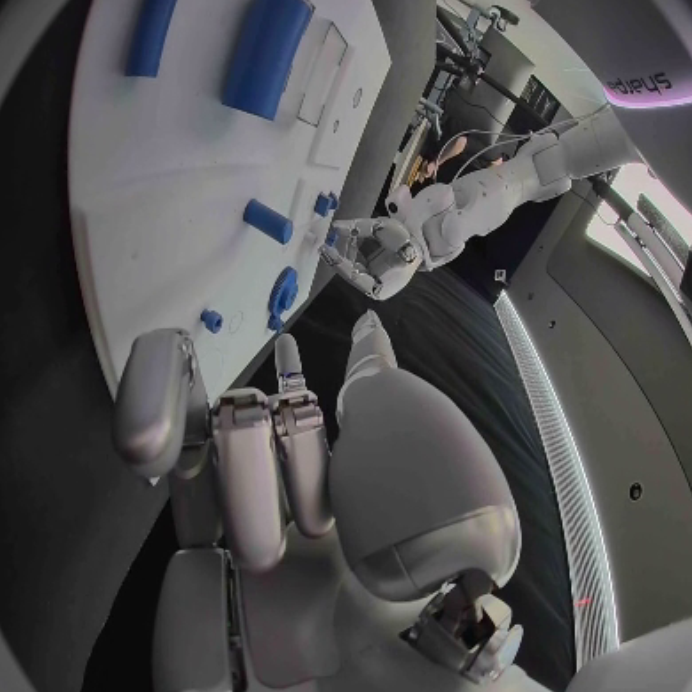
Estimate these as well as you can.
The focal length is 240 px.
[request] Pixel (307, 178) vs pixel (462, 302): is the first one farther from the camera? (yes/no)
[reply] no
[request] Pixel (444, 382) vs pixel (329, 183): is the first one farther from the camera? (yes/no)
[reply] yes
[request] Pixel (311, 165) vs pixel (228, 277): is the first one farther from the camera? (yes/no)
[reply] yes
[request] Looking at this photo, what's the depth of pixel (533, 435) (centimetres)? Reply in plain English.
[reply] It's 154.7 cm away.
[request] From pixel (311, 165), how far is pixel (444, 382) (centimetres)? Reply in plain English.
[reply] 137.9 cm or so.
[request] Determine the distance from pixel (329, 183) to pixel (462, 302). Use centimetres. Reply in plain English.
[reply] About 275.0 cm apart.
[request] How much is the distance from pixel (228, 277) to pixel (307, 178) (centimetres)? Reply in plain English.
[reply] 13.6 cm
